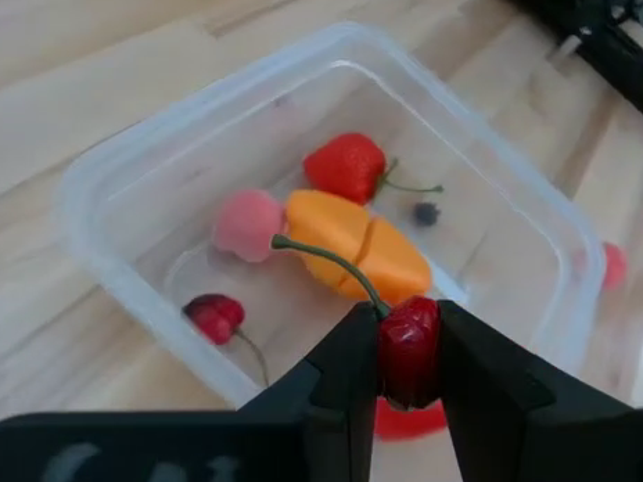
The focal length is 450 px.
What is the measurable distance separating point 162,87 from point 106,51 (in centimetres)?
3.3

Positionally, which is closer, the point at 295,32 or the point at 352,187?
the point at 352,187

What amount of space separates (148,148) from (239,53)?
0.511ft

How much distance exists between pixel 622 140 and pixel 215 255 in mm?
398

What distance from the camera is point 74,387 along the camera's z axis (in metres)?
0.169

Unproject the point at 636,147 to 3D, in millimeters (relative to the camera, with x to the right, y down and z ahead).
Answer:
(303, -90, 403)

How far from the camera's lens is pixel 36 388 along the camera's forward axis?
16.5 cm

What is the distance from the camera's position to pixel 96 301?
184 millimetres

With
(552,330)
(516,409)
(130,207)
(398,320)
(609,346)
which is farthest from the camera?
(609,346)

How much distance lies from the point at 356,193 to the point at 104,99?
131 millimetres

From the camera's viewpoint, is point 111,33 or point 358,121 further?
point 358,121

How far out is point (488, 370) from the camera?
6.8 cm

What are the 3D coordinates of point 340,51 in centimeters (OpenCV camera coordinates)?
(0.9, -8.6, 20.5)

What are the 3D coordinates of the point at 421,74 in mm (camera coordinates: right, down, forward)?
(49, -81, 214)

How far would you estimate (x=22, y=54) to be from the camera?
0.225 metres

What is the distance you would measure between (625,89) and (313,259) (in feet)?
1.409

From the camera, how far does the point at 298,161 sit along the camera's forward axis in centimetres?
25.2

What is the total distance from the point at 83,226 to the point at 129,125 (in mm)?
117

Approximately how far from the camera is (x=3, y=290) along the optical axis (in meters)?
0.176

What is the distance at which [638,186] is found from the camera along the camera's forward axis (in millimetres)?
372

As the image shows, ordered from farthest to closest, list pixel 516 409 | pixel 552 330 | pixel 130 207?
pixel 130 207 → pixel 552 330 → pixel 516 409

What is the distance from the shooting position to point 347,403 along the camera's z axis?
6.0 cm

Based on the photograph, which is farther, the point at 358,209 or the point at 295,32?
the point at 295,32
